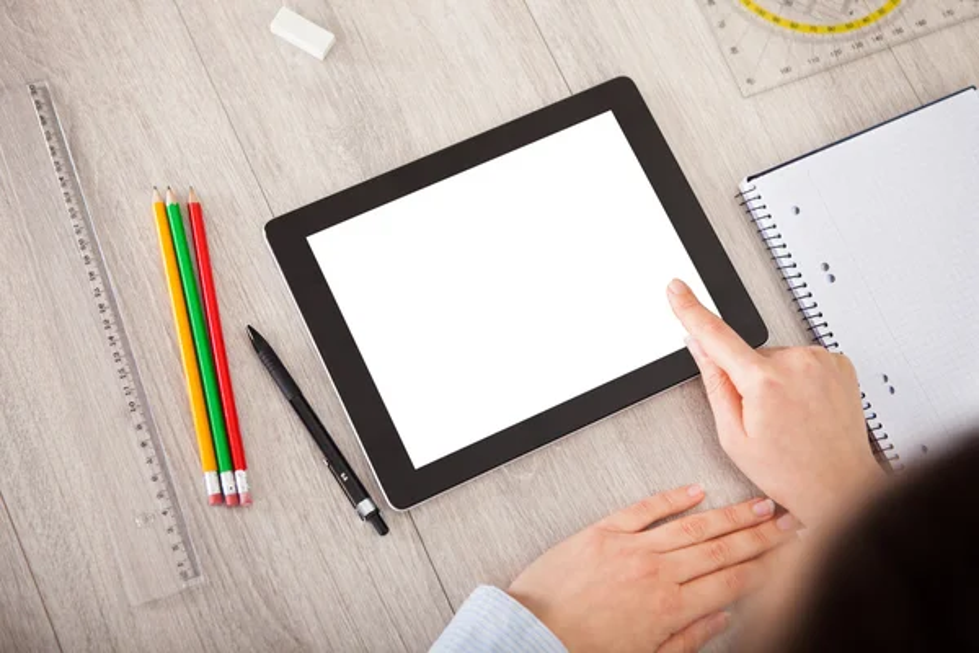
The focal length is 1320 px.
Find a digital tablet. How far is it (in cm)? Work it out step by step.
Position in the image: (506, 289)
Edges: (330, 373), (692, 201)
Size in pixels = √((692 - 330)² + (373 - 201)²) = 401 px
Actual size ≈ 23.8 cm
Depth = focal length · actual size / size in pixels = 1320 · 23.8 / 401 = 78.3 cm
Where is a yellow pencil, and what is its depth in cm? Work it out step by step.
Position in the image: (186, 355)
Edges: (154, 188), (216, 505)
Size in pixels = √((216 - 154)² + (505 - 188)²) = 323 px
Actual size ≈ 18.7 cm
Depth = focal length · actual size / size in pixels = 1320 · 18.7 / 323 = 76.4 cm
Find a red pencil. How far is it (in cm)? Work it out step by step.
Position in the image: (217, 348)
Edges: (191, 188), (247, 505)
Size in pixels = √((247 - 191)² + (505 - 188)²) = 322 px
Actual size ≈ 18.7 cm
Depth = focal length · actual size / size in pixels = 1320 · 18.7 / 322 = 76.7 cm
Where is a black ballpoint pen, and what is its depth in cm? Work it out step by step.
Position in the image: (318, 435)
Edges: (248, 327), (384, 534)
Size in pixels = √((384 - 248)² + (534 - 327)²) = 248 px
Actual size ≈ 14.2 cm
Depth = focal length · actual size / size in pixels = 1320 · 14.2 / 248 = 75.6 cm
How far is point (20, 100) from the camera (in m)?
0.795
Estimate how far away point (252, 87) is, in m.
0.821
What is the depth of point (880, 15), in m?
0.895
